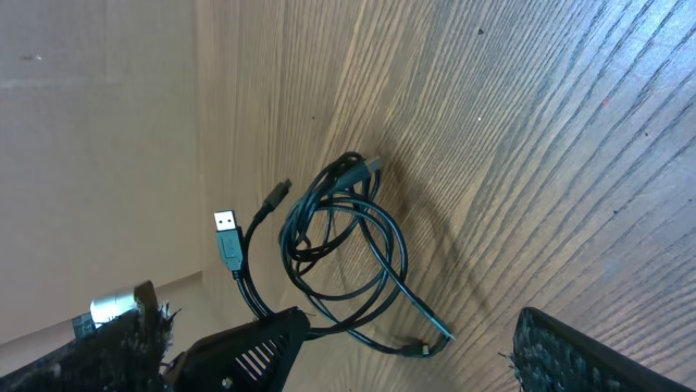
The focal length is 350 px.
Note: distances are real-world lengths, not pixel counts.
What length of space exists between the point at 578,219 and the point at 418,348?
0.720ft

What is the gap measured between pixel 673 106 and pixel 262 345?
266 mm

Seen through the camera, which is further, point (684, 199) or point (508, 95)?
point (508, 95)

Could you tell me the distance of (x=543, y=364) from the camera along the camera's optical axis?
81 millimetres

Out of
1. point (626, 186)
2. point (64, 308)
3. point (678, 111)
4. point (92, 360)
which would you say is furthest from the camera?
point (64, 308)

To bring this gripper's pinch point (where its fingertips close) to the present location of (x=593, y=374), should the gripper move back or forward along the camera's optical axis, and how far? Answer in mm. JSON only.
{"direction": "back", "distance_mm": 30}

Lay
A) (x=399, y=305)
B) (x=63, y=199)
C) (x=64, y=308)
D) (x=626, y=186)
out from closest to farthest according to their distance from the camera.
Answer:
(x=626, y=186) < (x=399, y=305) < (x=63, y=199) < (x=64, y=308)

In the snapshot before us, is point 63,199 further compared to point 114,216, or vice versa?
point 114,216

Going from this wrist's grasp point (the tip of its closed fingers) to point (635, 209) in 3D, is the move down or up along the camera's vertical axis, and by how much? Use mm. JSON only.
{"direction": "up", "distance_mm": 27}

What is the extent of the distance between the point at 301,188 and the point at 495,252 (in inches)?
10.40

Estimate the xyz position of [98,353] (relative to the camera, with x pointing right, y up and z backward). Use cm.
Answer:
(-4.8, -3.1, -6.8)

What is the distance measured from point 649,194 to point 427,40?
16.6 cm

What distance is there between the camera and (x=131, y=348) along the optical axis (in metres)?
0.077

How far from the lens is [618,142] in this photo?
185mm

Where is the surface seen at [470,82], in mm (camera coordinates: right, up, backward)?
(85, 76, -239)

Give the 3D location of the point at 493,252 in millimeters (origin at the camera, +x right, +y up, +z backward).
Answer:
(111, -43, -263)

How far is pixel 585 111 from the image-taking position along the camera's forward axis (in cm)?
19.2

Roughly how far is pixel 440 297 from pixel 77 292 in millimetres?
934

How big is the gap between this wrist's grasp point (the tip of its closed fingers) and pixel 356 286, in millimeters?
339

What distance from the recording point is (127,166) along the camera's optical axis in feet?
2.290

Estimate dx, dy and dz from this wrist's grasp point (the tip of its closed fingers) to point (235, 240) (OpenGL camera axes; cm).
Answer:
(-7.7, 0.3, -15.3)

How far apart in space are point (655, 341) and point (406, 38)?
25.0 cm

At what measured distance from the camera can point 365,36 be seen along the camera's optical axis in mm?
300

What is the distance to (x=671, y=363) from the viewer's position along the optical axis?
19.5 centimetres

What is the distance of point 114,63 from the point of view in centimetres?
55.8

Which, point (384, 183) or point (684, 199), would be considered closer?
point (684, 199)

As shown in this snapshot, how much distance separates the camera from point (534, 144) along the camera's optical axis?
0.717 feet
